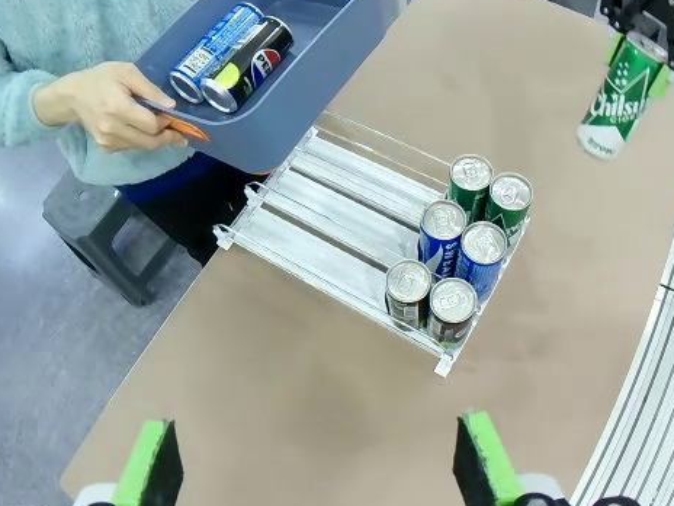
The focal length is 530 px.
<question>Please tell me the depth of pixel (86, 375) as seen from the camera. Give it in metres.</question>
<answer>About 1.66 metres</answer>
<question>camera to pixel (82, 160) distance pls
Give it in metres.</question>
<answer>About 0.74 metres</answer>
<question>Is pixel (21, 429) more in the foreground than pixel (299, 372)? (Y/N)</question>
<answer>N</answer>
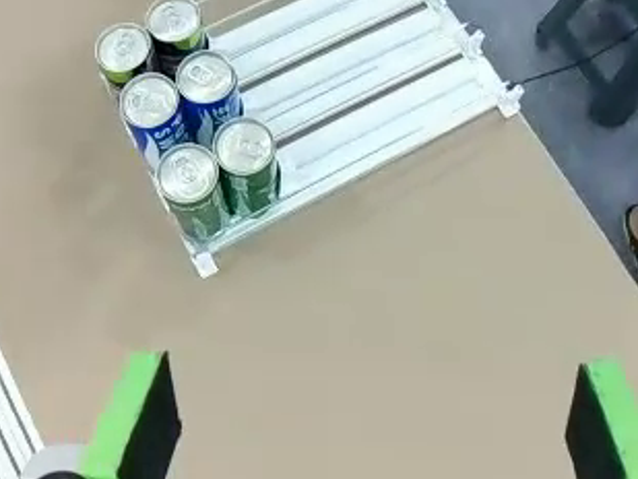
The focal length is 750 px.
<question>Please tell me the depth of pixel (102, 314) as seen from the camera. Give it in metres.</question>
<answer>About 0.71 metres</answer>
<question>camera to pixel (23, 207) distance pls
Give it in metres.</question>
<answer>About 0.74 metres</answer>
